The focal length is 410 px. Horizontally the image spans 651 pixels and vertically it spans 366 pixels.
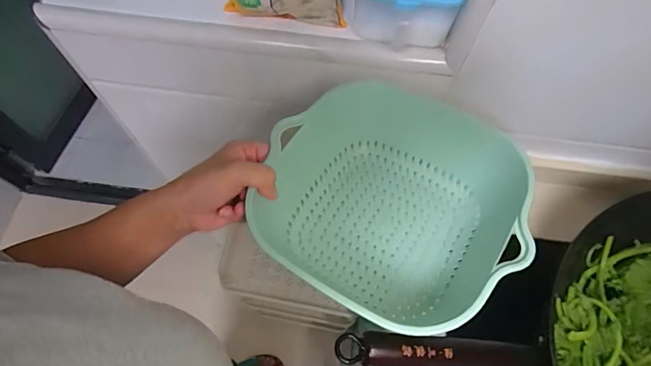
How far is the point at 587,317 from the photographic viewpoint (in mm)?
466

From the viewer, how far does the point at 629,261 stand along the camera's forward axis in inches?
19.40

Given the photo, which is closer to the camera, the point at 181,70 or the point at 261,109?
the point at 181,70

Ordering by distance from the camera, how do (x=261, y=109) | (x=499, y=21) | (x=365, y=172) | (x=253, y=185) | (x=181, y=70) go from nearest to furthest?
(x=253, y=185), (x=499, y=21), (x=365, y=172), (x=181, y=70), (x=261, y=109)

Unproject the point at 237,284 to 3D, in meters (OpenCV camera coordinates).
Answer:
(-0.182, 0.210, 0.851)

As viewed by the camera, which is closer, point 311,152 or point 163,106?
point 311,152

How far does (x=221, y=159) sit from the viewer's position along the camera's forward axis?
0.365m

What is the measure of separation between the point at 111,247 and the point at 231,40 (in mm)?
270

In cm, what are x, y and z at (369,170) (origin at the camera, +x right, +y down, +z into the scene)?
(5.0, -1.4, 46.9)

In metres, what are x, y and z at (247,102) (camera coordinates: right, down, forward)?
(-0.115, -0.118, 0.605)

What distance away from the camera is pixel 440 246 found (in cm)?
41.5

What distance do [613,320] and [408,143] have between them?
0.984 ft

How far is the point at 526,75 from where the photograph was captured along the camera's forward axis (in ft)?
1.596

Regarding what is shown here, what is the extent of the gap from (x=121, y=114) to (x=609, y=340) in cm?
73.4

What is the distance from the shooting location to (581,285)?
1.645ft

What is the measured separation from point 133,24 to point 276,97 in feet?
0.645

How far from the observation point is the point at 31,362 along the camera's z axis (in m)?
0.202

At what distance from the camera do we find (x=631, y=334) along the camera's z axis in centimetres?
46.8

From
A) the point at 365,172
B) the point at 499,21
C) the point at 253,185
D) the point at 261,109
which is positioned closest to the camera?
the point at 253,185

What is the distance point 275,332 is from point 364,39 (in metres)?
1.078

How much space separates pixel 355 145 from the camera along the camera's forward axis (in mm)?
476

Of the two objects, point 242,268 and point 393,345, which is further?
point 242,268

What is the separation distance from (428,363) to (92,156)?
1813 millimetres
